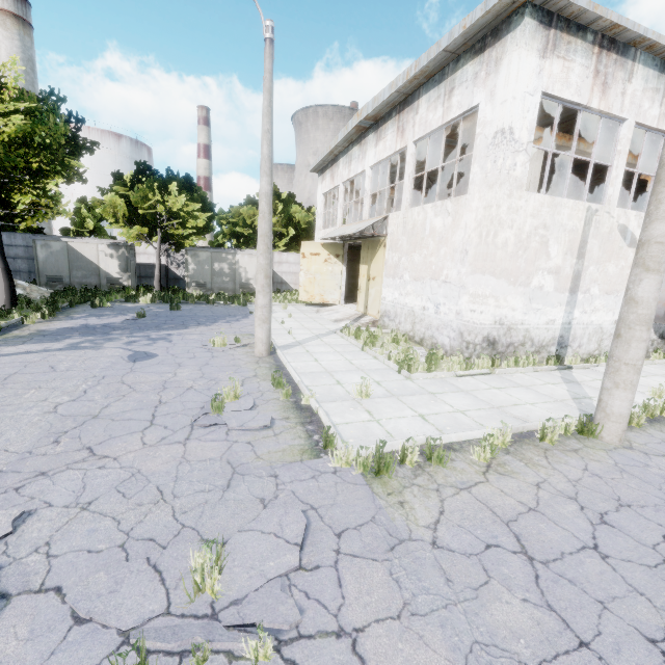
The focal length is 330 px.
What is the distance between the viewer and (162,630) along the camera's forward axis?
8.59 ft

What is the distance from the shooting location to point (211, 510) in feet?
12.8

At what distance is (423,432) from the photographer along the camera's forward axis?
6105 millimetres

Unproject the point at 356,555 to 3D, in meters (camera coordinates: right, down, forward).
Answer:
(0.25, 2.30, 3.43)

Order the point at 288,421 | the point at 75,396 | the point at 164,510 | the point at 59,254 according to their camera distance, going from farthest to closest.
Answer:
the point at 59,254
the point at 75,396
the point at 288,421
the point at 164,510

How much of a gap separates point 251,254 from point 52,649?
25314 millimetres

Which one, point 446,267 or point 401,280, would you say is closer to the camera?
point 446,267

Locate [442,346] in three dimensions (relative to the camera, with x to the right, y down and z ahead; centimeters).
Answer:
(392, 50, 1189)

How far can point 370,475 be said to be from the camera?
4656 mm

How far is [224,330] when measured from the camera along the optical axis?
13523mm

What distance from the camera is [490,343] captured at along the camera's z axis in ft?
34.8

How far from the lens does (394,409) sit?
276 inches

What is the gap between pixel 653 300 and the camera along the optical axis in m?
5.62

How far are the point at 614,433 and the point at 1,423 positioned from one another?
10.7 m

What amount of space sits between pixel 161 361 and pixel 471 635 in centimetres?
892

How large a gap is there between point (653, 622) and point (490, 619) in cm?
146

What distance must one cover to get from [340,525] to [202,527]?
5.03ft

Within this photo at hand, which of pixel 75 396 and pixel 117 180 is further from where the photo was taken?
pixel 117 180

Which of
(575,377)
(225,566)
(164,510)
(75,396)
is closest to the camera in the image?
(225,566)

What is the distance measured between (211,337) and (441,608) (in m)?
11.1

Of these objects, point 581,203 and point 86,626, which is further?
point 581,203

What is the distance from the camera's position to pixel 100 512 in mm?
3766

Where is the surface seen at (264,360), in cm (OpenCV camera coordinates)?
(-203, 82, 993)
